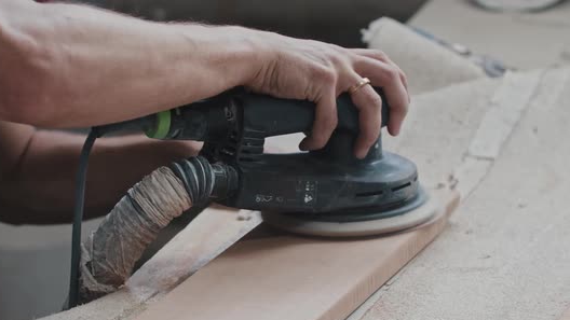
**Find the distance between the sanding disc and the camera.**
1.28 meters

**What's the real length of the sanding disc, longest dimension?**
0.15 meters

